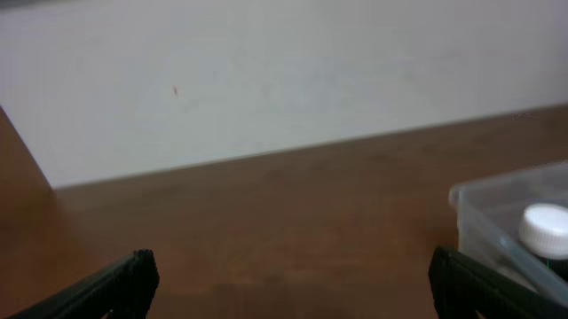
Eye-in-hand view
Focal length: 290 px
Q: Give the straight-line distance between the white cap and the tool tip.
A: Something like 18.5 cm.
